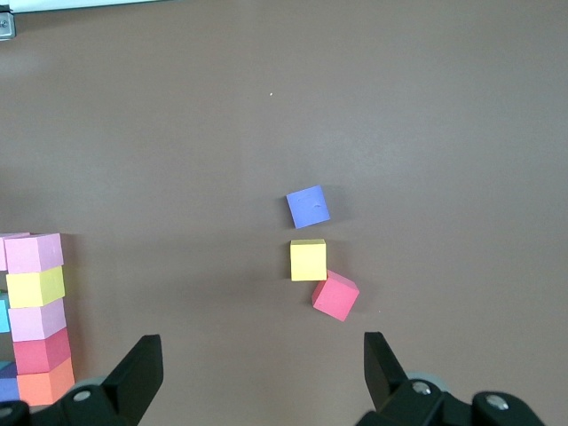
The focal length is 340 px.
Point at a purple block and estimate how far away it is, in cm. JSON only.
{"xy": [36, 253], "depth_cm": 60.0}
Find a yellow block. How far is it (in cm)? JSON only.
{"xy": [308, 256], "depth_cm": 58.0}
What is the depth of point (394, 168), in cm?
61.5
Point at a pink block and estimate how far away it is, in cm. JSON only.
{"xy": [334, 297], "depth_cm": 58.7}
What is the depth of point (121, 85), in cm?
62.9
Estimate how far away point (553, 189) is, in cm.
60.2
